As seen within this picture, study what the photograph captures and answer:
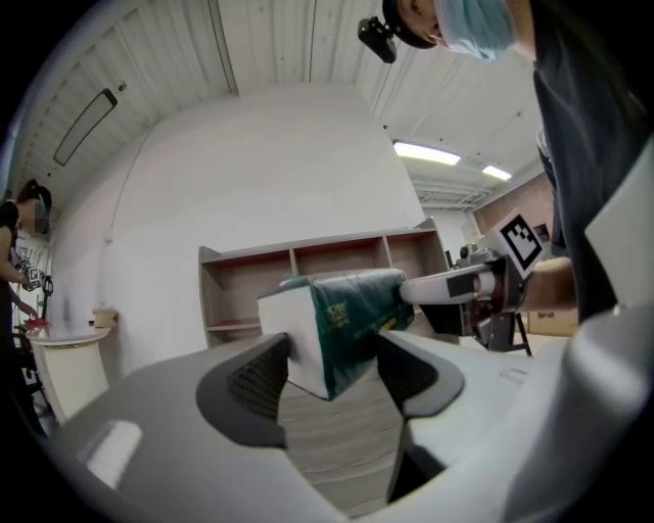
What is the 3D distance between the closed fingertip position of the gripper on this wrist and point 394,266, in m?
0.569

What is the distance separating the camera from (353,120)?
2.583 feet

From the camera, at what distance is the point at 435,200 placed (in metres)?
3.081

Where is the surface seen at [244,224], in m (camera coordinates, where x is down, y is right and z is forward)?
(-0.148, -0.347, 0.580)

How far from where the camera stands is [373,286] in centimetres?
12.0

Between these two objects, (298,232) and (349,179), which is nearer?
(298,232)

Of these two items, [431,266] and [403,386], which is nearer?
[403,386]

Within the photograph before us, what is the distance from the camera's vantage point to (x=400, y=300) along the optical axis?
0.456 feet

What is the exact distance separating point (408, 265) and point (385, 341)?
60.4 centimetres

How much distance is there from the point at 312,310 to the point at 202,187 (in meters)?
0.872

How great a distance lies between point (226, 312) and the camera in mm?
511

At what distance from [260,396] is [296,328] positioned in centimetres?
5.0

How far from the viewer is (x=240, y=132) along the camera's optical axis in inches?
26.60

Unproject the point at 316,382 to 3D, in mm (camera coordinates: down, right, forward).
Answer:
(86, -9, 92)

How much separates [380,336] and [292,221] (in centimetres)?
58.0

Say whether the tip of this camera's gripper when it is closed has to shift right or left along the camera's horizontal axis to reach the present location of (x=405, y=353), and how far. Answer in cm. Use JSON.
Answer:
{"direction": "right", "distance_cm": 3.7}

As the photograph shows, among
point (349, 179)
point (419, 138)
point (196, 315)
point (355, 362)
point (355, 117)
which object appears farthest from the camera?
point (419, 138)

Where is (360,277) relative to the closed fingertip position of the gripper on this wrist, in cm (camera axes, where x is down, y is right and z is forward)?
(-4.0, 1.6, 0.5)

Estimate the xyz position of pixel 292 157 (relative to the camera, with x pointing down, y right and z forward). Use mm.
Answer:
(-506, -179, 670)

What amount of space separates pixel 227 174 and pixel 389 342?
887 millimetres

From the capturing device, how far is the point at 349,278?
4.33 inches

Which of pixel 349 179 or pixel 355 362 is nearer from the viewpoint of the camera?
pixel 355 362

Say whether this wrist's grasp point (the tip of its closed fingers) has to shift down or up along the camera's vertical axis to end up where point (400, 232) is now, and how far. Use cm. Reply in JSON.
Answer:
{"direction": "up", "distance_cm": 15.0}

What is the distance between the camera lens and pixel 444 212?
11.013 ft

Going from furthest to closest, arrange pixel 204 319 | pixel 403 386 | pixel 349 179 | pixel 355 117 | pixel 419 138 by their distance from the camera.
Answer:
pixel 419 138, pixel 355 117, pixel 349 179, pixel 204 319, pixel 403 386

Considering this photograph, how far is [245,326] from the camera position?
0.399 meters

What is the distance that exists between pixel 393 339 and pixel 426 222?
2.121 feet
